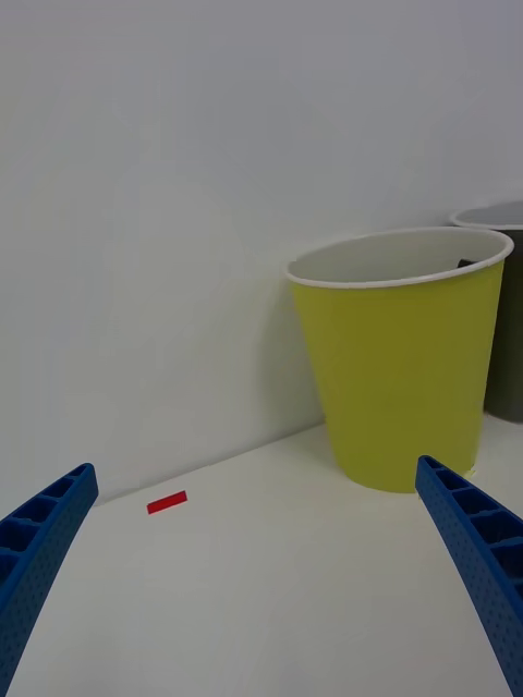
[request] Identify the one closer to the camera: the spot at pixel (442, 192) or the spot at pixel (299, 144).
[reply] the spot at pixel (299, 144)
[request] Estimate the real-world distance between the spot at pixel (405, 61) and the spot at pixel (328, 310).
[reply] It comes to 11.9 inches.
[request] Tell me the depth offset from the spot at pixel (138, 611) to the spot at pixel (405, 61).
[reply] About 3.1 inches.
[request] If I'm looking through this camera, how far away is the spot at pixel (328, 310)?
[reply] It's about 14.5 inches away.
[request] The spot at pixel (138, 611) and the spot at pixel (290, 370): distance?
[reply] I'd say 11.8 inches.
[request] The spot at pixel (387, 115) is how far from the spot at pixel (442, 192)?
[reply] It's about 4.6 inches.
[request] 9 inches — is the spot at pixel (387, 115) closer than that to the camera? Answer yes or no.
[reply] no
